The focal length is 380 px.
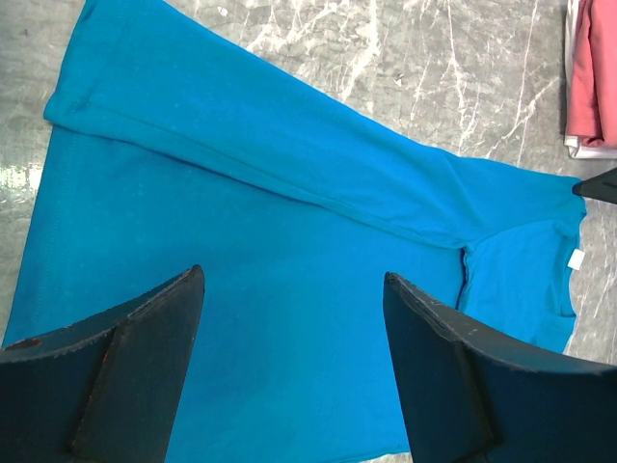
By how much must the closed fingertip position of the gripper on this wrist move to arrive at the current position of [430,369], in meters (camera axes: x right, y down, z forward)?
(0.036, 0.016, -0.057)

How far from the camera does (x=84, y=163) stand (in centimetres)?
23.6

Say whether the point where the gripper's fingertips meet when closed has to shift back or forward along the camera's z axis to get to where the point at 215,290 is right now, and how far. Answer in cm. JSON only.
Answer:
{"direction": "forward", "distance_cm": 12.9}

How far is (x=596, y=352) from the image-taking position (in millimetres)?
578

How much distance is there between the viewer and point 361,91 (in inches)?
13.58

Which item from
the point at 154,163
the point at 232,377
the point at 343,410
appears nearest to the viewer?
the point at 154,163

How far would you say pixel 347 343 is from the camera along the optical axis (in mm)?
339

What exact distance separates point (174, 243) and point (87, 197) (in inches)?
2.43

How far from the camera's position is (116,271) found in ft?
0.81

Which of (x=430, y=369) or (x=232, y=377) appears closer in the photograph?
(x=430, y=369)

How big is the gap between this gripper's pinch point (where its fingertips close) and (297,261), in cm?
16.3

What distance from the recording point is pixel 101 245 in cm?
24.1

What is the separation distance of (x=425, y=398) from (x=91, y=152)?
0.24 m

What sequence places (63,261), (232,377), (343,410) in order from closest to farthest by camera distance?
(63,261) < (232,377) < (343,410)

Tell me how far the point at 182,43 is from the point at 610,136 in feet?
1.74

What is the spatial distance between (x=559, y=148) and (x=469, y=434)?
0.57 meters

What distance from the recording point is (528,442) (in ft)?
0.18

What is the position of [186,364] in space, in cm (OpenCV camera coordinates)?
(-4.2, 4.6, 13.2)

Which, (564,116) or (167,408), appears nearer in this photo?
(167,408)

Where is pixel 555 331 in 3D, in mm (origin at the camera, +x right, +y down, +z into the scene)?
(342, 134, 513)

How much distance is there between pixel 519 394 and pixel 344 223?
0.28 meters

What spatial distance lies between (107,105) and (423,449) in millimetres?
254

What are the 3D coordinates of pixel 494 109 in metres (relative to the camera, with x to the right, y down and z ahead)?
(0.222, -0.147, 0.443)

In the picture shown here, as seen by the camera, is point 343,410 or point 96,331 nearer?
point 96,331

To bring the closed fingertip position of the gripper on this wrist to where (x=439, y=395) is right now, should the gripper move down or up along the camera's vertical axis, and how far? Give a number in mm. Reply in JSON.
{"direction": "down", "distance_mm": 20}

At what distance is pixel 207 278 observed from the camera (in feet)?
0.91

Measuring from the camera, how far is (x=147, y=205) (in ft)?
0.84
